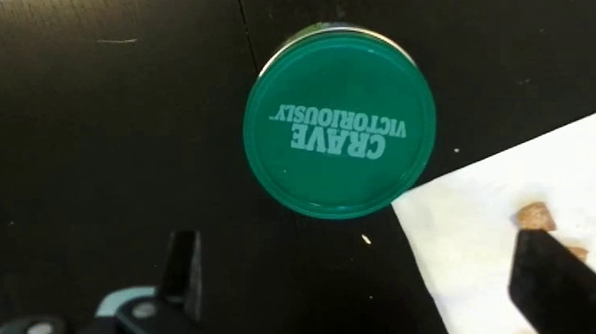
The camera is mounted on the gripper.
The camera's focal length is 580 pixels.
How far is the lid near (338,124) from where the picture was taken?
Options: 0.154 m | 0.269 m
0.269 m
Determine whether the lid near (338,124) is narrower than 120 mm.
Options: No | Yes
Yes
